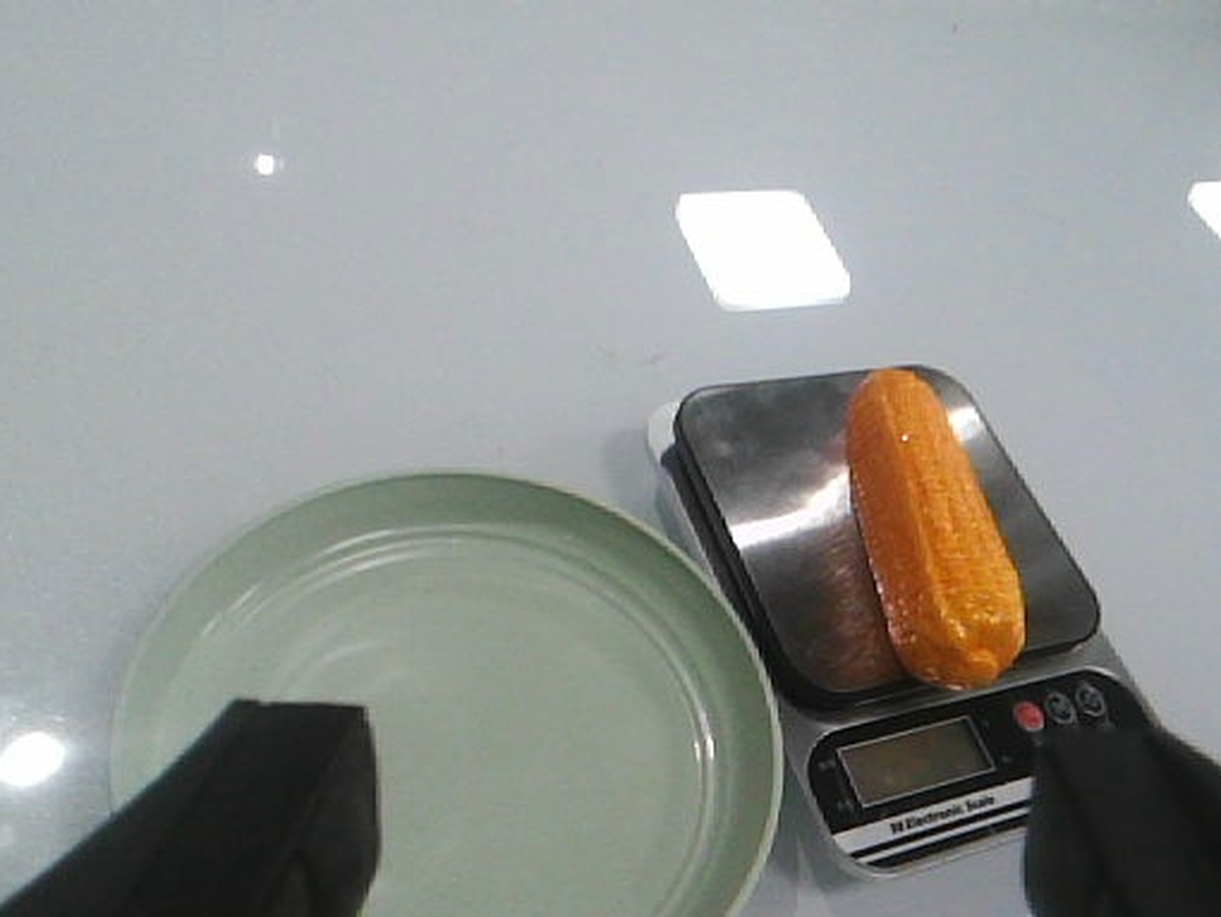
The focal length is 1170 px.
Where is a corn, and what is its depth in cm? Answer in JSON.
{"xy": [946, 575], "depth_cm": 38.1}
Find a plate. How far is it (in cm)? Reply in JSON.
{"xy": [568, 700], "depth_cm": 39.3}
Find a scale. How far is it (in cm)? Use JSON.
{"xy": [915, 772], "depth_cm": 39.5}
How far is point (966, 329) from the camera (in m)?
0.591
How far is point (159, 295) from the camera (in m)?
0.466
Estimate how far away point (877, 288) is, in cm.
59.3
